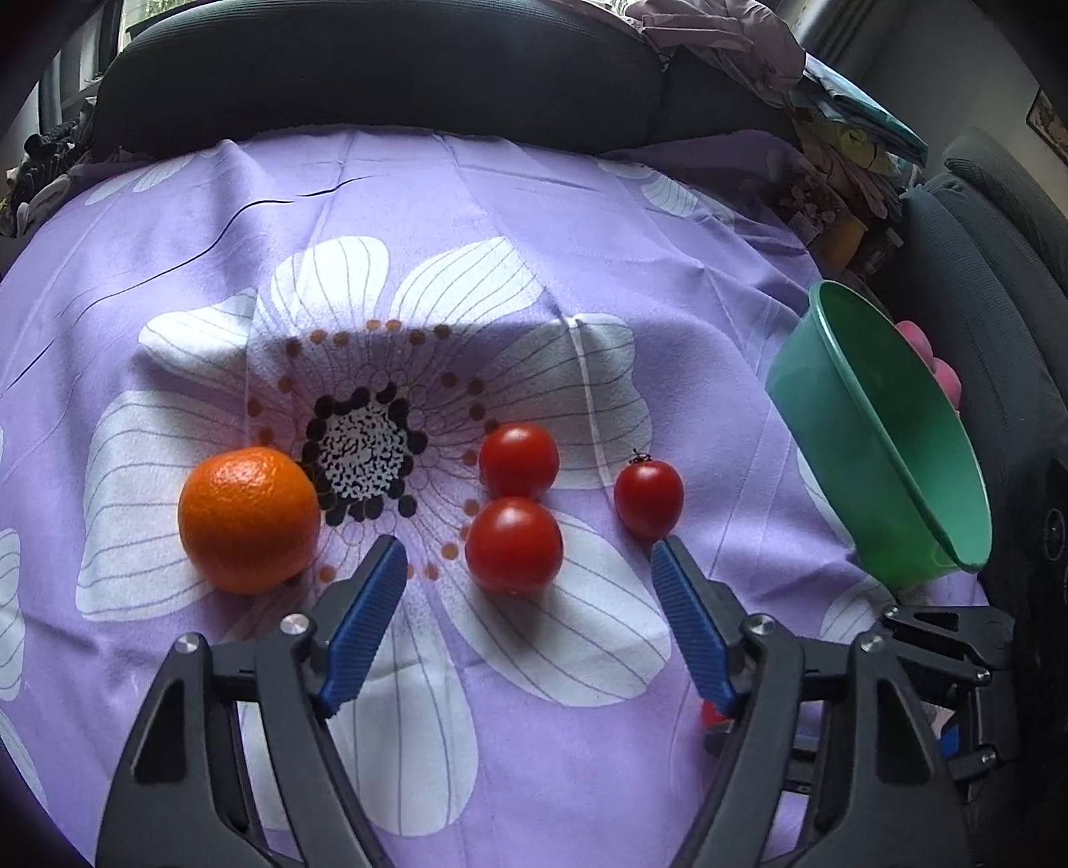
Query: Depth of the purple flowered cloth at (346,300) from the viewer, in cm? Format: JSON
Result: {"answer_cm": 14.2}
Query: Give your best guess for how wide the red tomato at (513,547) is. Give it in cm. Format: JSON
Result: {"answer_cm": 3.0}
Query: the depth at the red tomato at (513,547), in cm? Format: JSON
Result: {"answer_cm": 11.8}
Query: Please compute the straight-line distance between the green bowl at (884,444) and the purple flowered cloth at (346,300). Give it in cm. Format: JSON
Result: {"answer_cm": 22.3}
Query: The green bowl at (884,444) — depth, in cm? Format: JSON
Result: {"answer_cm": 12.0}
